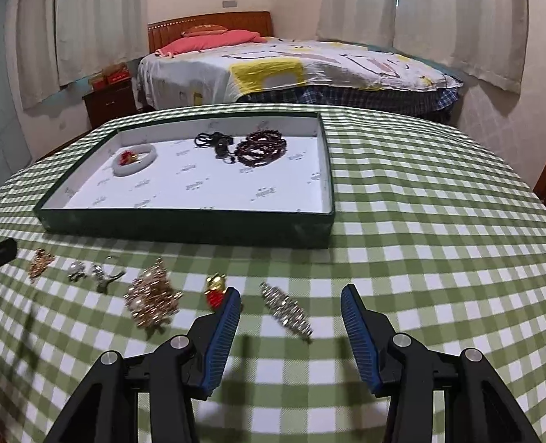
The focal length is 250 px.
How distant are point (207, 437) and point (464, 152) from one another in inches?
19.25

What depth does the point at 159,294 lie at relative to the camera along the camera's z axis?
149 mm

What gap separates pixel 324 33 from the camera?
1728mm

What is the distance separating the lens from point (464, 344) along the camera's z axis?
0.378ft

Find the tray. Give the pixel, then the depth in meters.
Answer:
(190, 223), 0.178 meters

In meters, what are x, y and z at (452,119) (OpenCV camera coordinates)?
(1.173, -0.698, 1.262)

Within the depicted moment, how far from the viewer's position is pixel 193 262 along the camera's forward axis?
0.600ft

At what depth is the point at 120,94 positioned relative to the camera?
5.514 feet

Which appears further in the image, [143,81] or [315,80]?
[143,81]

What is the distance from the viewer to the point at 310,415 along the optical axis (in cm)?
10.1

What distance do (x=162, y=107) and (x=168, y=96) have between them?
278mm

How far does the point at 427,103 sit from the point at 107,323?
1437 millimetres

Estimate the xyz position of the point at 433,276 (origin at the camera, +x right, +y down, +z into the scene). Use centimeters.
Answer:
(12.1, 4.1, 15.9)

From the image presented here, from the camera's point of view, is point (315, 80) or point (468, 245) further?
point (315, 80)

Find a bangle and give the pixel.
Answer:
(136, 159)

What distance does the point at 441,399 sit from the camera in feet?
0.305

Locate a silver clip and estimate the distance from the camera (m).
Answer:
[285, 310], 0.147 m

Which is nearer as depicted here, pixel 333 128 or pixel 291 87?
pixel 333 128

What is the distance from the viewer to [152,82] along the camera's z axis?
1389mm

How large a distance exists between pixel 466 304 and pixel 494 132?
163.6 centimetres
